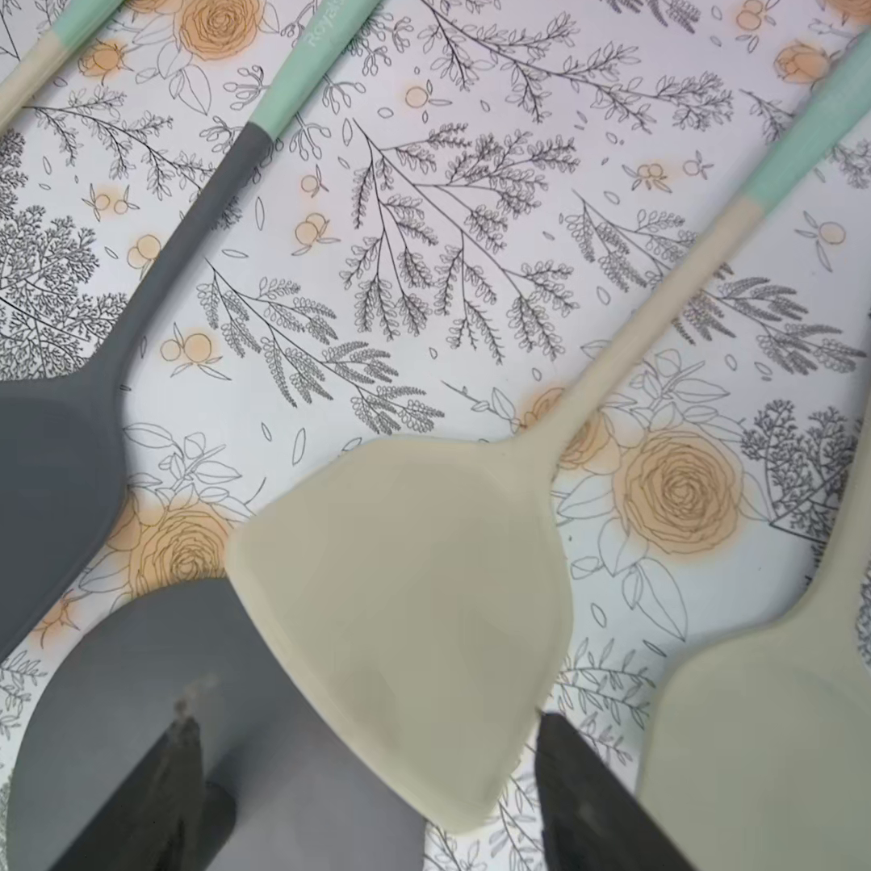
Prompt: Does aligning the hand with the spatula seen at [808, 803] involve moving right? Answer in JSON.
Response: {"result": true}

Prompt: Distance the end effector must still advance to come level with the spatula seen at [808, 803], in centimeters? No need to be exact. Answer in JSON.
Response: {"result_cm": 3}

